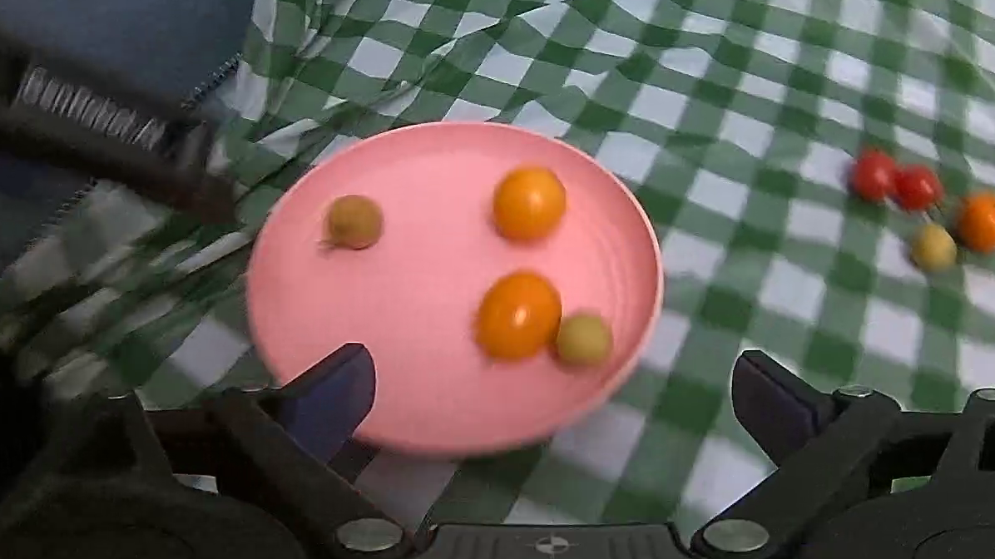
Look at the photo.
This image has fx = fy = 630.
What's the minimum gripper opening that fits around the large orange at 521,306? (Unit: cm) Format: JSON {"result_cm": 3.7}
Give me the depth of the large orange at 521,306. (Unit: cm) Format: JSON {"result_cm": 26.6}
